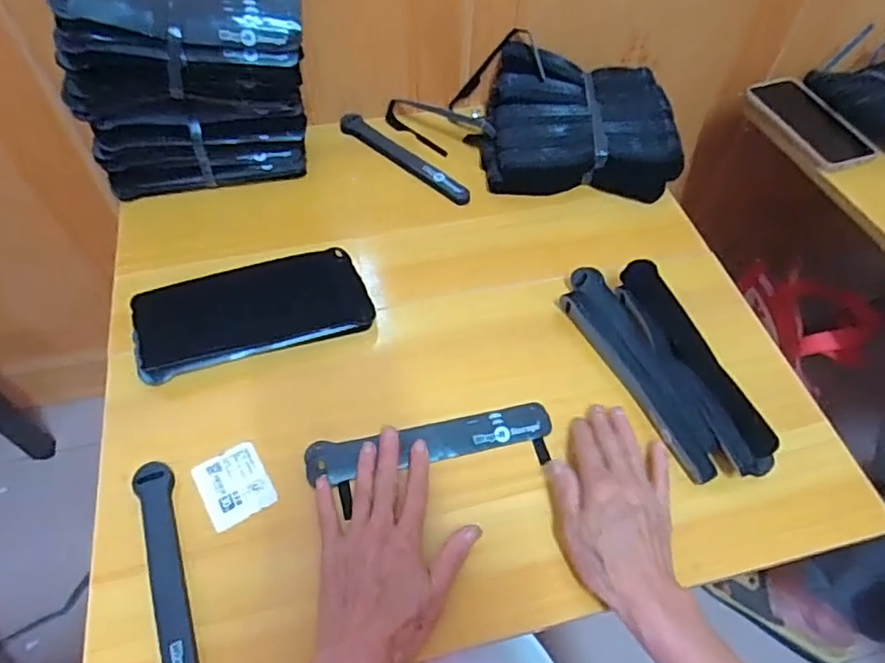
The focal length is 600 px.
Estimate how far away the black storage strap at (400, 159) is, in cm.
69.6
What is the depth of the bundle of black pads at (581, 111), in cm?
69.5
